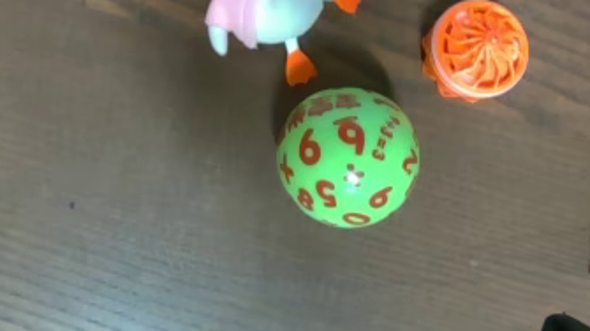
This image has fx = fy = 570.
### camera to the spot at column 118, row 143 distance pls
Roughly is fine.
Around 29 centimeters

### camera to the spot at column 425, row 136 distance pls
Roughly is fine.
Around 32 centimeters

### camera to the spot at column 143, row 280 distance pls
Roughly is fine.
Around 29 centimeters

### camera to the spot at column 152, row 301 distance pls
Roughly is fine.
Around 29 centimeters

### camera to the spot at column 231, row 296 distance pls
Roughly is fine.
Around 30 centimeters

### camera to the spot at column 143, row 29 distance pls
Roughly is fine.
Around 30 centimeters

